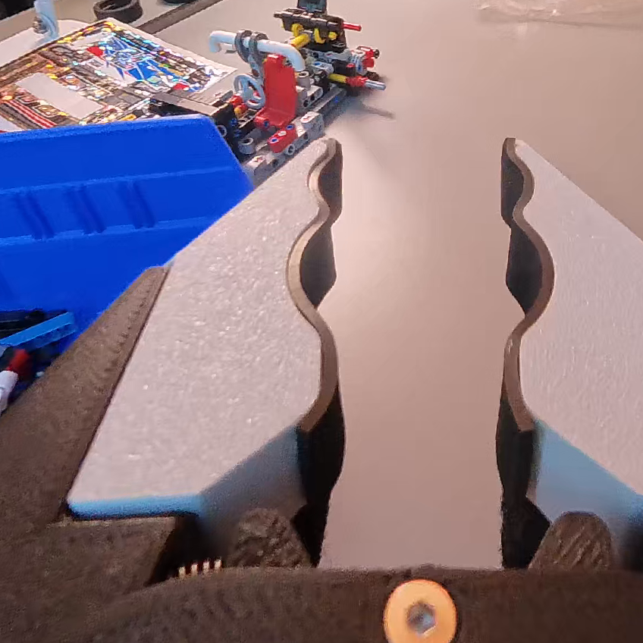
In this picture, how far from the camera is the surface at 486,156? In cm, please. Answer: It's 36.4 centimeters away.
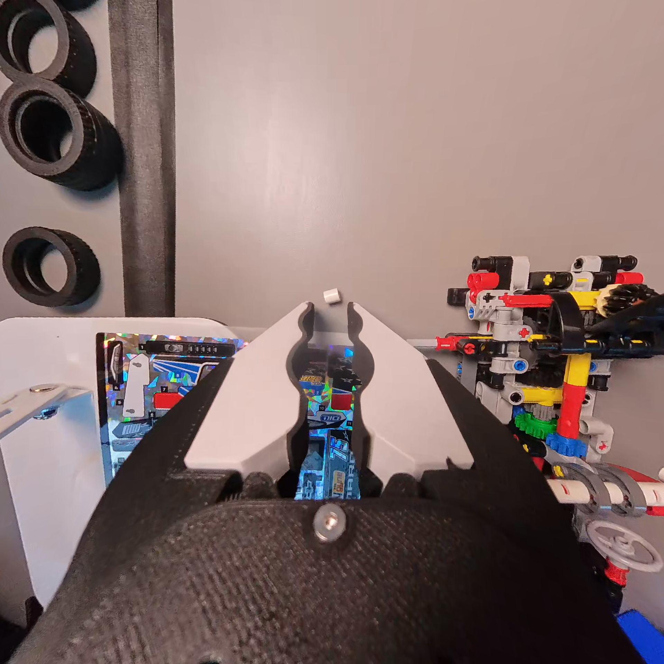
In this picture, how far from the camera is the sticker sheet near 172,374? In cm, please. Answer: It's 16.1 centimeters away.
